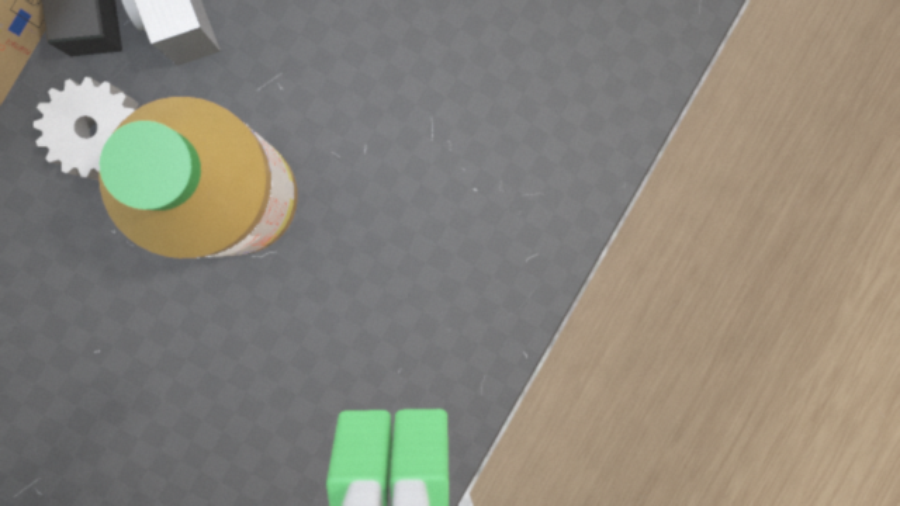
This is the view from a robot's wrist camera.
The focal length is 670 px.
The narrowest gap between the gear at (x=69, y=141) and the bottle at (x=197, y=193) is 2 centimeters.
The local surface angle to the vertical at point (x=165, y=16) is 90 deg.
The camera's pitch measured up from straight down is 5 deg.
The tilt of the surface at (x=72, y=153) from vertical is 90 deg.
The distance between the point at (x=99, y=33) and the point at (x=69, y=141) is 6 centimeters.
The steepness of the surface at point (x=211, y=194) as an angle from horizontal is 55 deg.
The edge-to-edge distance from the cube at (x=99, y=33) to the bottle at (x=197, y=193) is 6 centimeters.
